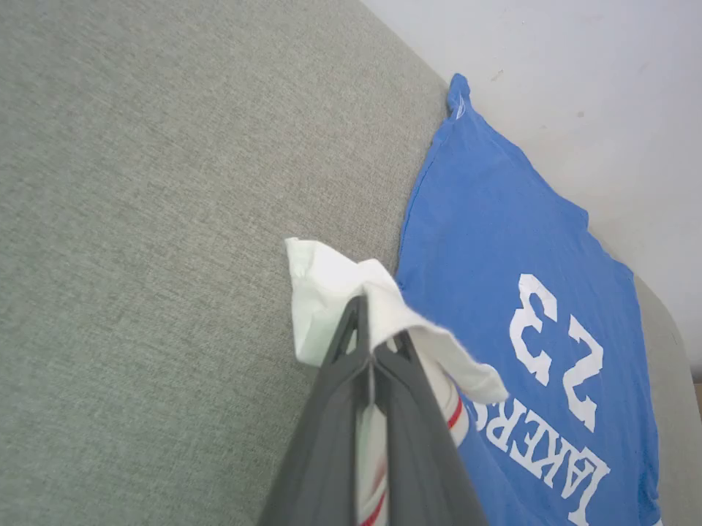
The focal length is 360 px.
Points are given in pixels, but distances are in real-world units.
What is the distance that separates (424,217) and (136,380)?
19.0 centimetres

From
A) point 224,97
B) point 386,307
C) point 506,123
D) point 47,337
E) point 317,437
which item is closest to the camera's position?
point 317,437

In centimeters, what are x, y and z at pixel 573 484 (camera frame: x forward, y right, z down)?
(24.4, 16.7, 16.8)

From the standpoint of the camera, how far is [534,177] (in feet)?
1.317

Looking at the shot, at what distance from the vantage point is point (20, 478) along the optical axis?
0.126 m

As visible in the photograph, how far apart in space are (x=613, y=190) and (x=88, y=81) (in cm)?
68.7

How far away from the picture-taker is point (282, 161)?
0.695 ft

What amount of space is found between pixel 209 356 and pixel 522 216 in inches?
11.74

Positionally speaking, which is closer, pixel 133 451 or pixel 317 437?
pixel 317 437

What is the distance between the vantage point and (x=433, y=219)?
0.257 meters

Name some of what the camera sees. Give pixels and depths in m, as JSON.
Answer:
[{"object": "bunched white sleeve", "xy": [336, 286], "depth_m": 0.153}]

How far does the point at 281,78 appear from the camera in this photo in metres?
0.237

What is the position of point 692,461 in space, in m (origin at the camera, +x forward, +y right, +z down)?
(0.352, 0.392, 0.229)

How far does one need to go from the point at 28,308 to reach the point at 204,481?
0.312 feet

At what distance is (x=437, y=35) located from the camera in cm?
47.8

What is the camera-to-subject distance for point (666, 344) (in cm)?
42.8

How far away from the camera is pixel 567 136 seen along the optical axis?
524mm

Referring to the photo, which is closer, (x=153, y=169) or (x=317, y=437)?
(x=317, y=437)
